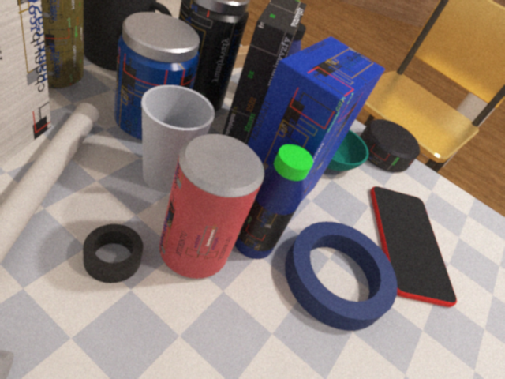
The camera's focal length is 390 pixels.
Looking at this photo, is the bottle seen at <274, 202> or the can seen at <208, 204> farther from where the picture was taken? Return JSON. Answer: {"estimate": "bottle"}
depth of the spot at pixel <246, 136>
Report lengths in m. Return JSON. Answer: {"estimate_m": 0.463}
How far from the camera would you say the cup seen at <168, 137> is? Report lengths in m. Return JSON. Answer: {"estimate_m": 0.353}
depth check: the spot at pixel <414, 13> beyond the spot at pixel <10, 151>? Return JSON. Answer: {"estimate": true}
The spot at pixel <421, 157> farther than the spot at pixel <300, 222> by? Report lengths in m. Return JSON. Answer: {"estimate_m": 1.757}
